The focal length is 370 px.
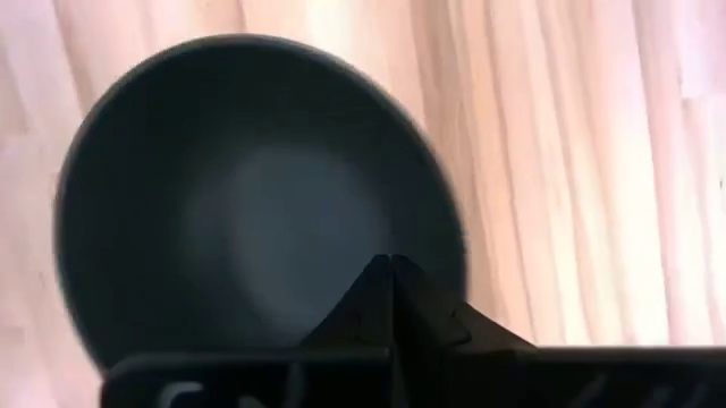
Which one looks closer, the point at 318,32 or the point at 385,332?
the point at 385,332

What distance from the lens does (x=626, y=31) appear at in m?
0.26

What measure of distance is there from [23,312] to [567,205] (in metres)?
0.44

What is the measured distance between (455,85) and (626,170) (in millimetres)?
139

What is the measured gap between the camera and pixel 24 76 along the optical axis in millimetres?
288

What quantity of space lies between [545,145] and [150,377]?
286 millimetres

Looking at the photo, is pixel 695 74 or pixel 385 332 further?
pixel 695 74

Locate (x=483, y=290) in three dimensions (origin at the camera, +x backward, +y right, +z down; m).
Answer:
(-0.277, 0.093, 0.063)

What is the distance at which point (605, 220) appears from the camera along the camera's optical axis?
0.27 metres

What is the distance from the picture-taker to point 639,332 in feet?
0.90

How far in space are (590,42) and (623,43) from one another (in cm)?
2.3

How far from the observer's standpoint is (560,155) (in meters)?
0.27

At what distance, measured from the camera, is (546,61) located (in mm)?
262

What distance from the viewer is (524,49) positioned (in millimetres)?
262

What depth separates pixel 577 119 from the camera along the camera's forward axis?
0.26 meters

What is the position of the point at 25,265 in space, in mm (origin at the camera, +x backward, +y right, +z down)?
(-303, -279, 49)

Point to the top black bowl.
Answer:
(250, 194)
